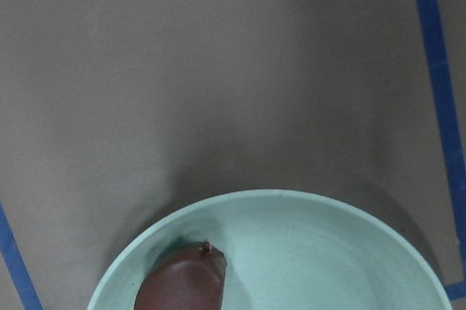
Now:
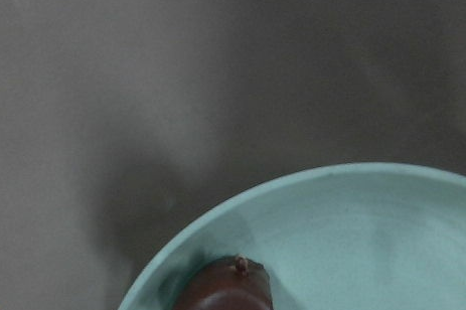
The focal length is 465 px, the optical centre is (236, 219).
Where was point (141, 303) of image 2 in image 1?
[128, 264]
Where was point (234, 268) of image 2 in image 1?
[201, 249]
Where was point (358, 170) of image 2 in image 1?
[300, 197]
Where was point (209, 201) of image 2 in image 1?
[194, 200]
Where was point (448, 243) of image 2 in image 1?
[362, 265]
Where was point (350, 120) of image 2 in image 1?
[306, 162]
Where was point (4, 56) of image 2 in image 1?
[71, 68]
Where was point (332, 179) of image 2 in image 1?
[281, 200]
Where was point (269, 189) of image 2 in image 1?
[235, 197]
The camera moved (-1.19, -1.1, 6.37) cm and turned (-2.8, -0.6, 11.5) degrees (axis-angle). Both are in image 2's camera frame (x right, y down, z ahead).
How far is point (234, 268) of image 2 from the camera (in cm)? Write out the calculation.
In image 1: (201, 249)
Lens distortion: small
With the camera's turn undone = (201, 249) rotated by (2.8, 0.6, -11.5) degrees = (210, 232)
Parallax in y = 232 − 268 = -36 px
Pixels from centre = 232 − 219 = 13 px
Depth = (focal length × move down − pixels from centre × move ahead) / parallax = (465 × (-1.1) − 13 × 6.37) / (-36) = (-511.5 − 82.81) / (-36) = -594.31 / (-36) = 16.5 cm
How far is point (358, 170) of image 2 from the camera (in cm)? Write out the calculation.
In image 1: (300, 197)
Lens distortion: small
With the camera's turn undone = (300, 197) rotated by (2.8, 0.6, -11.5) degrees = (297, 161)
Parallax in x = 297 − 358 = -61 px
Pixels from centre = 297 − 236 = 61 px
Depth = (focal length × move right − pixels from centre × move ahead) / parallax = (465 × (-1.19) − 61 × 6.37) / (-61) = (-553.35 − 388.57) / (-61) = -941.92 / (-61) = 15.4 cm
